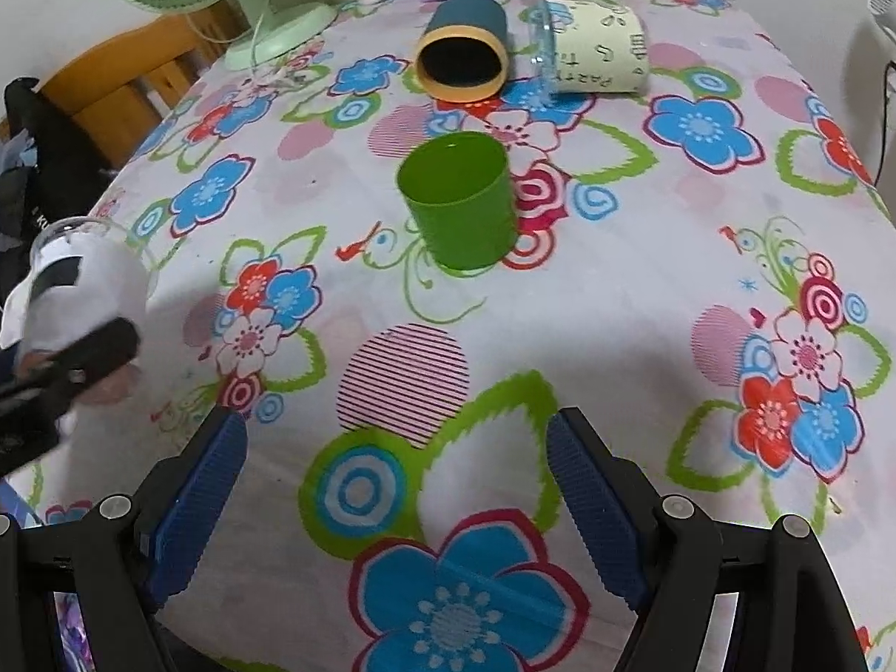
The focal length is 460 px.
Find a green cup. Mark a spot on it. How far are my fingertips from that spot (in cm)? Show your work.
Where the fingertips would meet: pixel (398, 418), depth ≈ 12.9 cm
Green cup: pixel (454, 181), depth ≈ 22.4 cm
Forward = object depth − fingertip depth = 22.4 − 12.9 = 9.5 cm
Right of the fingertips ≈ 2.9 cm
Down from the fingertips ≈ -9.2 cm
Total distance = √(forward² + right² + down²) = √(9.5² + 2.9² + (-9.2)²) = 13.5 cm
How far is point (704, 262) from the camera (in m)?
0.175
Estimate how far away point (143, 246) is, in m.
0.341
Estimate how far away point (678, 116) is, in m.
0.234
